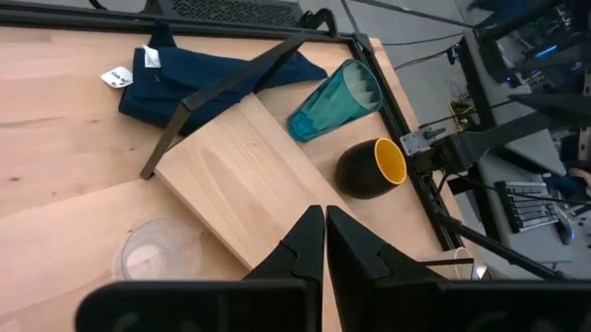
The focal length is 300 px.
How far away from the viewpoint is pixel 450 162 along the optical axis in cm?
68.2

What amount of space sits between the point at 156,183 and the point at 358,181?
1.065 feet

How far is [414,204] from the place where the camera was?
734mm

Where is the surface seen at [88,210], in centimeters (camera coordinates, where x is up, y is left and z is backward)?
(-4.5, 22.7, -32.1)

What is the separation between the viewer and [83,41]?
37.1cm

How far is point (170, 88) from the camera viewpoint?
36.7 centimetres

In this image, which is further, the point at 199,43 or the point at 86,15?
the point at 199,43

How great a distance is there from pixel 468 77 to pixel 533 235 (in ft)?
1.874

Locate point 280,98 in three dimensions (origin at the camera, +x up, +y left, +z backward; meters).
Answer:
(0.133, 0.033, -0.563)

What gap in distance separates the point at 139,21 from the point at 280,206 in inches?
12.71

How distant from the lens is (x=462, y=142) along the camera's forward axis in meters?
0.659

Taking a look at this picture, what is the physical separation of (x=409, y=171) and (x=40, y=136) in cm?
71.7

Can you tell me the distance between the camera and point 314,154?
1.871 ft

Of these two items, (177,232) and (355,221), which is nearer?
(355,221)

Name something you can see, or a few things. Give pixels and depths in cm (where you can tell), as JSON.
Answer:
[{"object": "glass", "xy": [151, 254]}, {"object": "dark metal bracket", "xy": [222, 88], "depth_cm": 25.6}]

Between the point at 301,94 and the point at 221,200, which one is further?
the point at 301,94

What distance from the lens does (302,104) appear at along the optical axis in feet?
1.707

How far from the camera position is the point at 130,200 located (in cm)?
35.0
